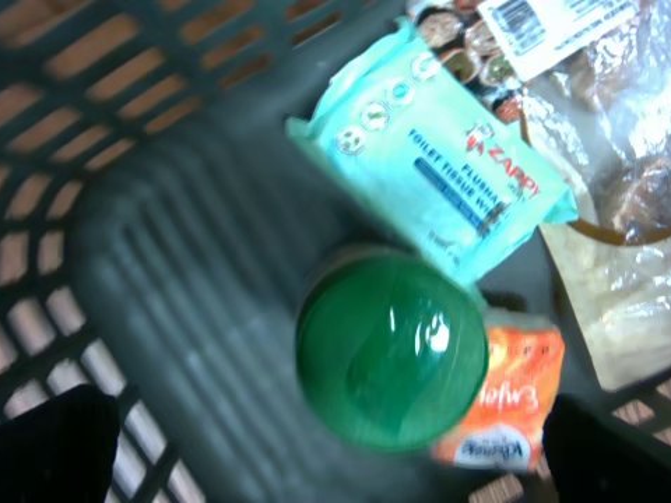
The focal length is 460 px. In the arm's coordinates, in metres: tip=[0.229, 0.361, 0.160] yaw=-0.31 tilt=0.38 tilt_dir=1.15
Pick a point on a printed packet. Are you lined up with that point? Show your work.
Printed packet: at (495, 440)
Going straight down, the gripper lands at: (316, 340)
Gap right in the picture ≈ 0.085 m
Gap up in the picture ≈ -0.062 m
Picture right, in the arm's axes = (cos(yaw), sin(yaw)) = (cos(-0.31), sin(-0.31)) = (0.952, -0.305)
Picture up, in the arm's axes = (-sin(yaw), cos(yaw)) = (0.305, 0.952)
Move = gap right × picture right + gap up × picture up = 0.085 × (0.952, -0.305) + (-0.062) × (0.305, 0.952) = (0.062, -0.085) m
New position = tip + move = (0.229, 0.361) + (0.062, -0.085) = (0.291, 0.276) m
Length of the move = √(0.062² + (-0.085)²) = 0.105 m
Lined up (within 0.02 m)? 0.105 ≥ 0.02, so no
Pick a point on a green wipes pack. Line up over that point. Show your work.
Green wipes pack: at (442, 172)
Going straight down, the gripper lands at: (316, 340)
Gap right in the picture ≈ 0.059 m
Gap up in the picture ≈ 0.063 m
Picture right, in the arm's axes = (cos(yaw), sin(yaw)) = (cos(-0.31), sin(-0.31)) = (0.952, -0.305)
Picture up, in the arm's axes = (-sin(yaw), cos(yaw)) = (0.305, 0.952)
Move = gap right × picture right + gap up × picture up = 0.059 × (0.952, -0.305) + 0.063 × (0.305, 0.952) = (0.075, 0.042) m
New position = tip + move = (0.229, 0.361) + (0.075, 0.042) = (0.304, 0.403) m
Length of the move = √(0.075² + 0.042²) = 0.086 m
Lined up already (within 0.02 m)? 0.086 ≥ 0.02, so no
